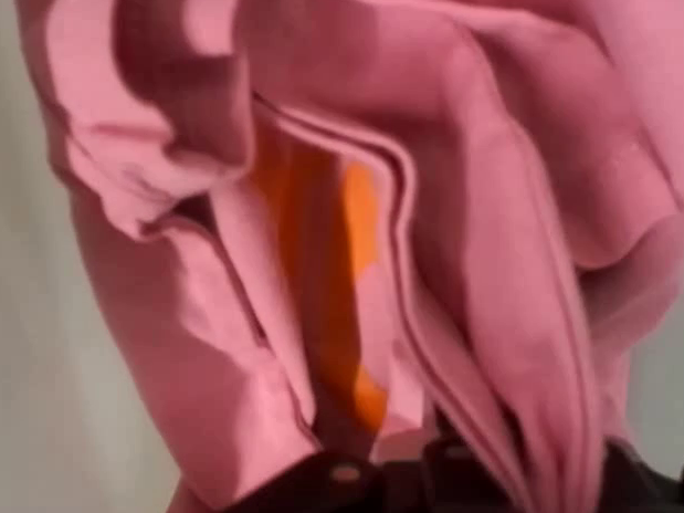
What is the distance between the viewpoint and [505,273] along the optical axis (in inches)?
4.89

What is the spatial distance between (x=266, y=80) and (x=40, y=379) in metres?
0.083

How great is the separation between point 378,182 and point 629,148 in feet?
0.136

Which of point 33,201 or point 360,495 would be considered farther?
point 33,201

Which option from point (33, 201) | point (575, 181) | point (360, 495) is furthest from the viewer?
point (33, 201)

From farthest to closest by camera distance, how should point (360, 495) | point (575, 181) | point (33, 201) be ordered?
point (33, 201) → point (575, 181) → point (360, 495)

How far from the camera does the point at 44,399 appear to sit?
173 mm

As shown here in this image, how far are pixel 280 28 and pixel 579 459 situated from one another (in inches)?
3.26

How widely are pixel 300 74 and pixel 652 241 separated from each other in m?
0.065

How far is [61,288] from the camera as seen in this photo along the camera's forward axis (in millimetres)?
172

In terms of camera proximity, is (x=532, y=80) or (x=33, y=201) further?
(x=33, y=201)

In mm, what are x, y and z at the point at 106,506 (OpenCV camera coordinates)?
(-58, 62, 197)

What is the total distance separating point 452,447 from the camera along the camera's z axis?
12.7 centimetres

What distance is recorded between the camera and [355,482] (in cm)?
11.7

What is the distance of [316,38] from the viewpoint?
0.444 feet

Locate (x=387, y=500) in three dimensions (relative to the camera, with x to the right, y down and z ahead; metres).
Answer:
(0.007, 0.037, 0.120)

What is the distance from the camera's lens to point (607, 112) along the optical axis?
0.440 feet

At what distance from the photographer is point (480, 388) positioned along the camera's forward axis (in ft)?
0.406

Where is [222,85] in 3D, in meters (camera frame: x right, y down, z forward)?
(-0.020, -0.028, 0.135)

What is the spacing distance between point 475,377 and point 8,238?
9.4cm

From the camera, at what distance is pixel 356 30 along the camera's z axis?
0.441 feet

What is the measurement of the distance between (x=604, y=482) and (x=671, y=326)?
0.067 meters
